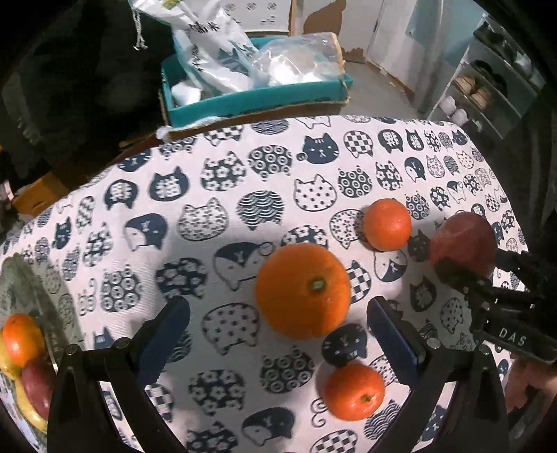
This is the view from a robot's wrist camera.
[request] Tell me whether the smaller orange seen at x=354, y=389 is closer to the camera than the point at x=246, y=228.
[reply] yep
[request] Tell me whether the point at x=391, y=328 is closer to the camera than the cat-print cloth seen at x=223, y=195.
[reply] yep
[request] Please compute the straight-line distance between the smaller orange seen at x=354, y=389 and the point at x=391, y=328. Report lengths in cm.
[reply] 6.1
[request] Give the depth of the point at x=250, y=194 relative to the camera. Report lengths in cm.
[reply] 18.3
[request] how about the point at x=273, y=234, is it farther than 40 cm from the camera
[reply] nope
[request] What's the camera's distance to the point at x=254, y=253 (cm)?
[reply] 16.7
[request] What depth does the camera see the point at x=161, y=232 at (cm)?
[reply] 15.7
[request] The point at x=395, y=286 — depth (cm)?
[reply] 17.2
